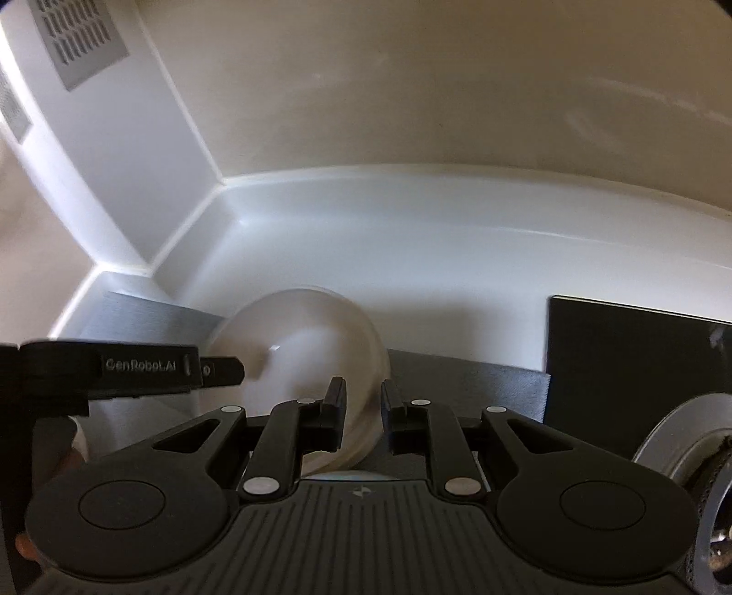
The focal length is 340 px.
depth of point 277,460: 66 mm.
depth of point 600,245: 245 mm.
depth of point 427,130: 251 mm.
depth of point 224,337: 186 mm.
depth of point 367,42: 200 mm.
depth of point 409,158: 280 mm.
